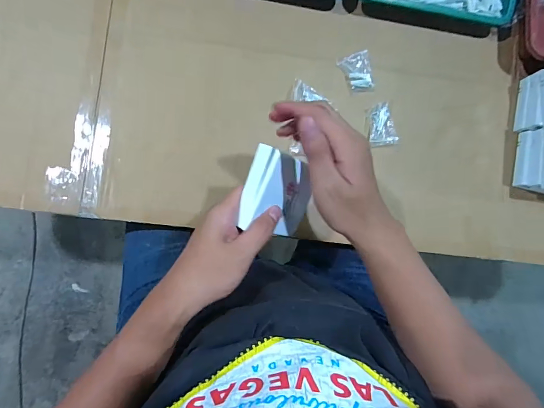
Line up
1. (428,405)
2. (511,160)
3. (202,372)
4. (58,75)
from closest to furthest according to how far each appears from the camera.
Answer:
1. (202,372)
2. (428,405)
3. (58,75)
4. (511,160)

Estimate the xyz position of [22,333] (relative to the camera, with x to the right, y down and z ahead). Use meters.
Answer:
(-0.801, 0.417, 1.114)

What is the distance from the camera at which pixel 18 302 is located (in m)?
1.125

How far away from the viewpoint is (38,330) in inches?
44.15

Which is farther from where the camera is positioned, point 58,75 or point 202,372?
point 58,75

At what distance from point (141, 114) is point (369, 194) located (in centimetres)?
33.8

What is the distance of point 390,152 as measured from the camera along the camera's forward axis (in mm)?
516

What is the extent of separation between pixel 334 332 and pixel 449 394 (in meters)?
0.131

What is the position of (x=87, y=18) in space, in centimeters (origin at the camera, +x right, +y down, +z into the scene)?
(-25.7, -25.8, 48.3)

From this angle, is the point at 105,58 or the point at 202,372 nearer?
the point at 202,372

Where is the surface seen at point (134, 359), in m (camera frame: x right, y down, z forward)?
(-0.122, 0.138, 0.307)

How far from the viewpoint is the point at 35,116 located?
1.545 feet

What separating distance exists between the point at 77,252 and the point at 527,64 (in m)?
1.247

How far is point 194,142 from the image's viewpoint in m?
0.495

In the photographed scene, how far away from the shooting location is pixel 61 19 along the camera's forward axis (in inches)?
18.96

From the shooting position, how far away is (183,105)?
499 mm

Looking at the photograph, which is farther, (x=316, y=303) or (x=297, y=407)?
(x=316, y=303)

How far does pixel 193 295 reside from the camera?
1.043ft

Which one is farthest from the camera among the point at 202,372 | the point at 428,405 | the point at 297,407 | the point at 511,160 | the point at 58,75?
the point at 511,160

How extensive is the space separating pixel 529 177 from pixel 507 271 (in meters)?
1.140

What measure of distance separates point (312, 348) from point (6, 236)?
1187 millimetres

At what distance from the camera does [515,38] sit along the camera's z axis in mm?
534

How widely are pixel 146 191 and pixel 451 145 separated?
446 mm
